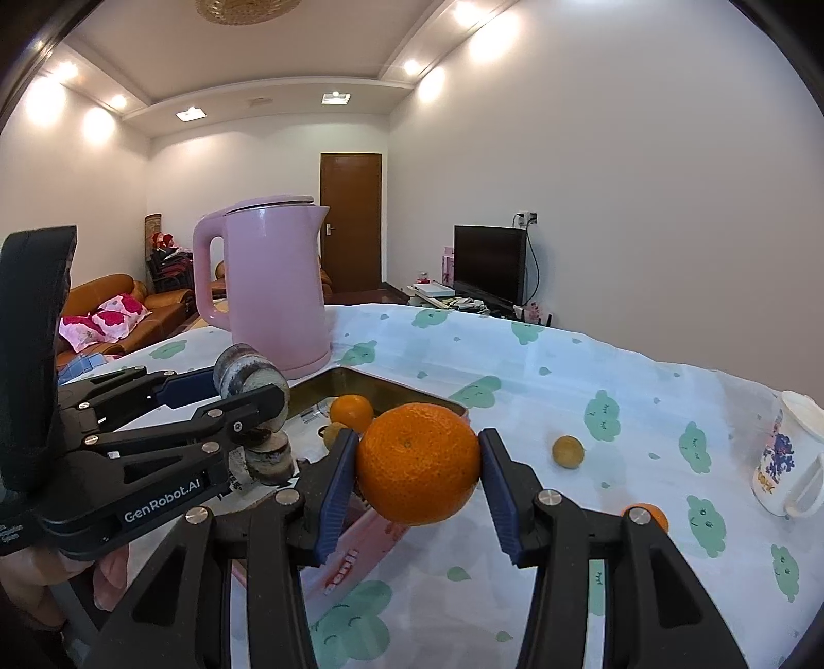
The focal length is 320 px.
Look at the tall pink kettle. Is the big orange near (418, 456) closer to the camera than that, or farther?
closer
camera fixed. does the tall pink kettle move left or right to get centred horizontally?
right
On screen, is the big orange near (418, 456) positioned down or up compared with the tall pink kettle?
down
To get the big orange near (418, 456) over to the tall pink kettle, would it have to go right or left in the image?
left
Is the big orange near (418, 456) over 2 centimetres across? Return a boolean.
true
